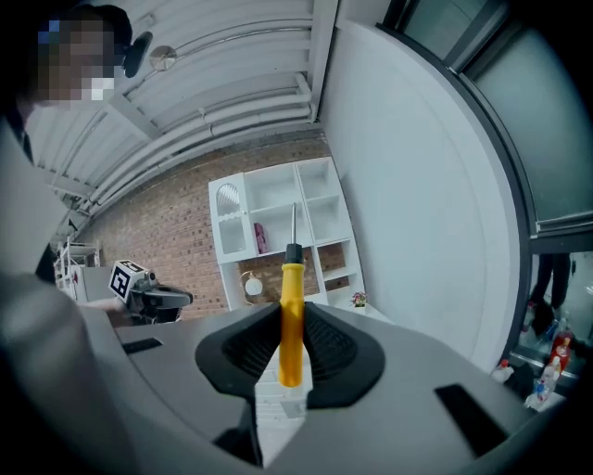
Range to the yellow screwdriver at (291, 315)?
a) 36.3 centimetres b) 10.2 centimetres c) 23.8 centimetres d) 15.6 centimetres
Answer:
b
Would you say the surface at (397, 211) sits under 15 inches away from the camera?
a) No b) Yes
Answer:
a
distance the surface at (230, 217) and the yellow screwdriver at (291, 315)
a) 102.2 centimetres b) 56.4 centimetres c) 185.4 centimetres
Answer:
a
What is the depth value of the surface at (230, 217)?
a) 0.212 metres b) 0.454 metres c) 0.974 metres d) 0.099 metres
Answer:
c
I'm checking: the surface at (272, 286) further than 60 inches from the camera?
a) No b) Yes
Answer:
a
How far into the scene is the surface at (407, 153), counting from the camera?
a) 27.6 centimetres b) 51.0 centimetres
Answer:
b
